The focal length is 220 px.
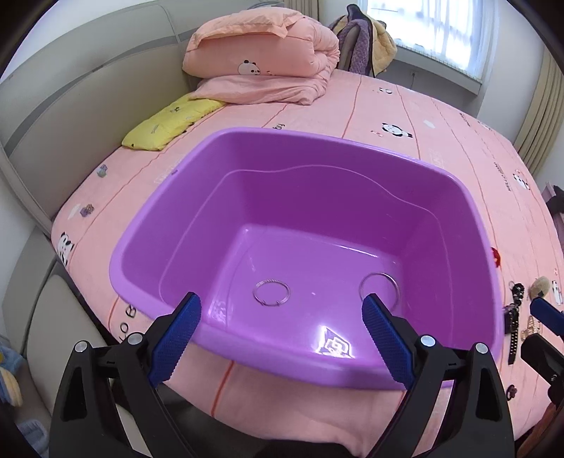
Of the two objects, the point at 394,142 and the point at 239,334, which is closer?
the point at 239,334

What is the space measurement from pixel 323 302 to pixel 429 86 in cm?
298.4

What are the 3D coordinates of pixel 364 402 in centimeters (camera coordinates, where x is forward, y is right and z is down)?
(21.8, 11.4, 23.1)

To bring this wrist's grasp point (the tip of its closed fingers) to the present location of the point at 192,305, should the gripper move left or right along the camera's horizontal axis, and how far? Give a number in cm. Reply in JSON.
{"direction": "left", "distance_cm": 4.6}

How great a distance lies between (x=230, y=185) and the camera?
0.316m

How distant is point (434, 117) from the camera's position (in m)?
0.773

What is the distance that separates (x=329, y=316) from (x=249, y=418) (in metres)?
0.195

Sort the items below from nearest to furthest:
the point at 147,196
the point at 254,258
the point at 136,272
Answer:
1. the point at 136,272
2. the point at 254,258
3. the point at 147,196

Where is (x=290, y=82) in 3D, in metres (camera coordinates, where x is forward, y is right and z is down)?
(0.713, 0.033, -0.620)

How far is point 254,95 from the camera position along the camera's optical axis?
733mm

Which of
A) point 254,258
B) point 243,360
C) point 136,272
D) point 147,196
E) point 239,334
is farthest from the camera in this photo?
point 147,196

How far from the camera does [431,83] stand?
1.671 metres

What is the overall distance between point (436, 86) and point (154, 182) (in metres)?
3.049

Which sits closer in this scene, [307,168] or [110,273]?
[110,273]

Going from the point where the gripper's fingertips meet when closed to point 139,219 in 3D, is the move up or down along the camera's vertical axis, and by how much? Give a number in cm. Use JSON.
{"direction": "up", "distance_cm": 5.0}

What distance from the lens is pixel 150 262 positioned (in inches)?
7.50

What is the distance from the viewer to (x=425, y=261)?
0.269m

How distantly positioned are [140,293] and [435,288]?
1.070 ft

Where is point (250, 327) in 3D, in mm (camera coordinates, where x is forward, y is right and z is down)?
(296, -47, 134)

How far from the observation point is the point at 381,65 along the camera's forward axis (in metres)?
1.193

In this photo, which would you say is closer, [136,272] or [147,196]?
[136,272]

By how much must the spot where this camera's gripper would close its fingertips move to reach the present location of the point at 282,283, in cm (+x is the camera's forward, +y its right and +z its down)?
(20.3, 0.1, 4.0)

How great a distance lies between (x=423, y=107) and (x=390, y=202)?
1055mm

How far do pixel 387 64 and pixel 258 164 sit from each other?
6.007 feet

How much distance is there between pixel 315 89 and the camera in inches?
29.03

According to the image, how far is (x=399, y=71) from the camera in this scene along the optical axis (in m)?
1.778

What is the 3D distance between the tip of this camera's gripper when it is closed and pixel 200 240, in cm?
18.6
